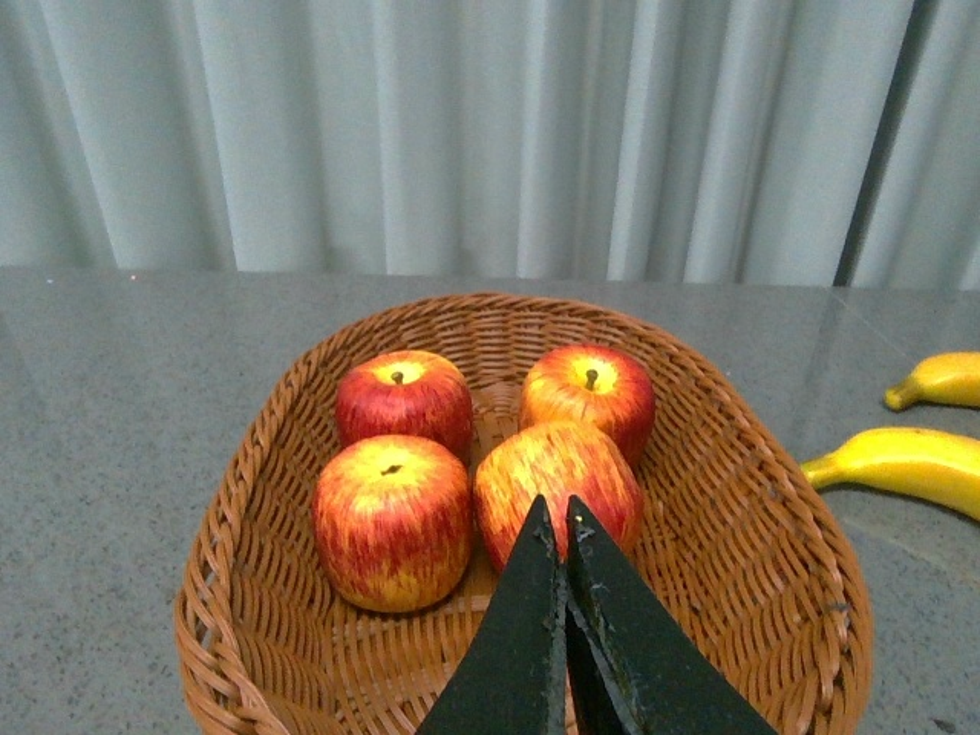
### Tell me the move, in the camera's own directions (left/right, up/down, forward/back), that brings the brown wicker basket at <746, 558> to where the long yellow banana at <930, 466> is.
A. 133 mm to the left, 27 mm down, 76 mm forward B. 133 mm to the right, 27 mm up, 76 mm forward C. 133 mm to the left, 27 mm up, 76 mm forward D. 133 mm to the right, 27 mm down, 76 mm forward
B.

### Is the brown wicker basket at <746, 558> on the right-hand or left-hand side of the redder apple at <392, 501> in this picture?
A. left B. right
B.

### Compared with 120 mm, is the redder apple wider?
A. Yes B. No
B.

